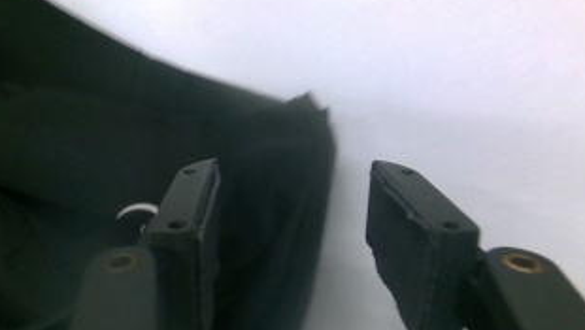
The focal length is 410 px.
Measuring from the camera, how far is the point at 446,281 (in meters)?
0.072

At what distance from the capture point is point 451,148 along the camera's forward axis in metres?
0.161

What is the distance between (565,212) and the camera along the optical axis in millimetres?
143

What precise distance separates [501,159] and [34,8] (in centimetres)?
23.3

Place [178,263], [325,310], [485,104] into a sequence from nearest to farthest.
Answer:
[178,263] < [325,310] < [485,104]

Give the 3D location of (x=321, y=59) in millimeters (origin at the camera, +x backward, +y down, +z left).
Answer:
(-195, -50, -13)

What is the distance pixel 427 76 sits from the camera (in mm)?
184

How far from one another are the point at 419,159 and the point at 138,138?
11.3cm

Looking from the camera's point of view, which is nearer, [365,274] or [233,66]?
[365,274]

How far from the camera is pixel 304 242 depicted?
13.2 cm

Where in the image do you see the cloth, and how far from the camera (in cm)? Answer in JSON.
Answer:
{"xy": [48, 168], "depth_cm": 16.3}

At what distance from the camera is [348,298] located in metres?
0.130

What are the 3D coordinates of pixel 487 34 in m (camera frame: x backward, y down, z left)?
(-0.196, -0.060, -0.089)

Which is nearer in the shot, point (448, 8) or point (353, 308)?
point (353, 308)

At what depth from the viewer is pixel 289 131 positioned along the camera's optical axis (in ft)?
0.526

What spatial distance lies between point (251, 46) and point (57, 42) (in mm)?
98

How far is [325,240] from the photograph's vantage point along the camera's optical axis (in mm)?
132

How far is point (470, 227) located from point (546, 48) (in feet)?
0.508
